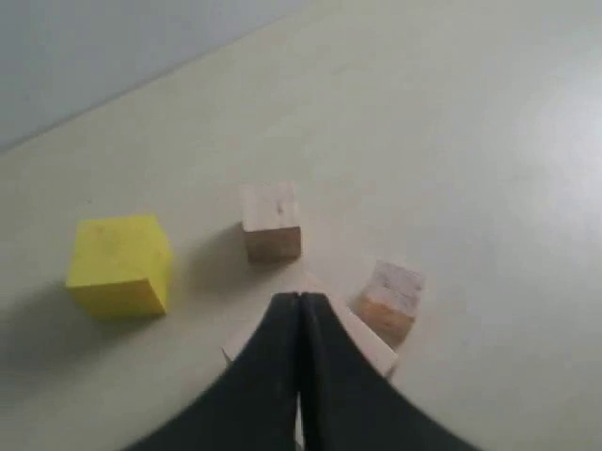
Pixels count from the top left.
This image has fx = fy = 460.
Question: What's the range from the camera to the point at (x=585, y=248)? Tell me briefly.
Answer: Estimated at 42.8cm.

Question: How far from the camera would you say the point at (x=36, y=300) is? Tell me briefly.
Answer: It's about 39.7cm away.

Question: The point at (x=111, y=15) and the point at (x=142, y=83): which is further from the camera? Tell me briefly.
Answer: The point at (x=142, y=83) is deeper.

